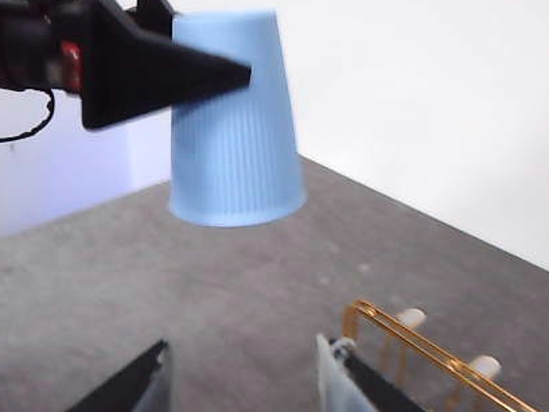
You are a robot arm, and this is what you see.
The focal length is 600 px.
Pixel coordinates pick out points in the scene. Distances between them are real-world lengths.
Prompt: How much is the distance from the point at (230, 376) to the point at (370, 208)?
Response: Estimated: 17.2 inches.

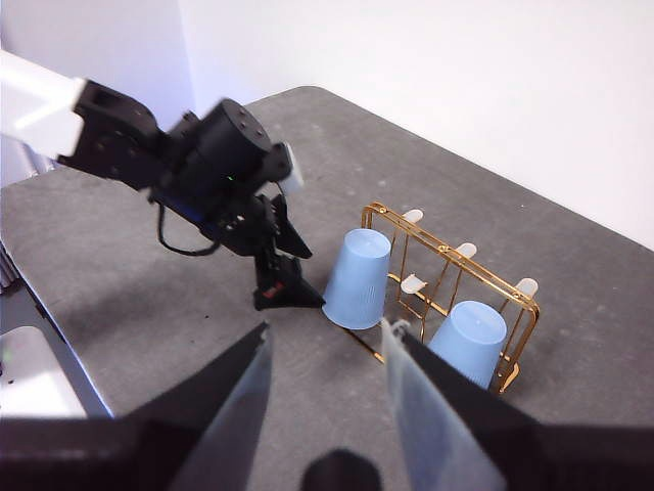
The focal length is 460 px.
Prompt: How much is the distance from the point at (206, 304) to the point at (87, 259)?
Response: Estimated: 8.0 inches.

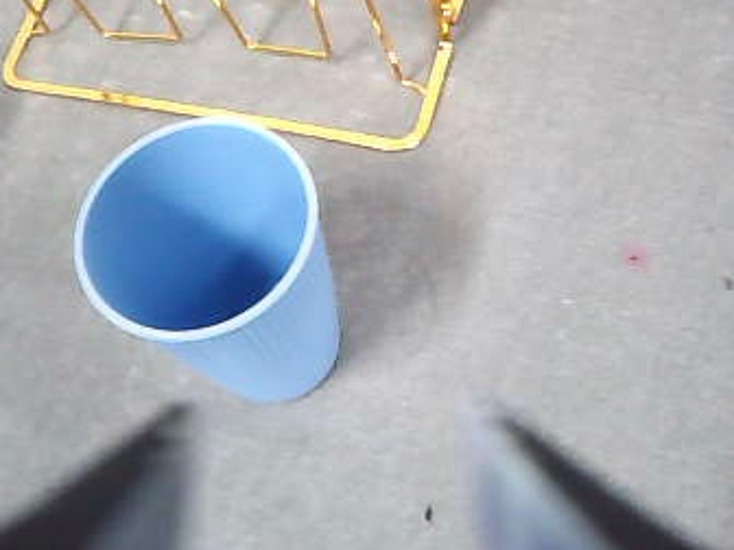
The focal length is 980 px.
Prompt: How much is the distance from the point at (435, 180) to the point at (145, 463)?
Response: Estimated: 13.4 inches.

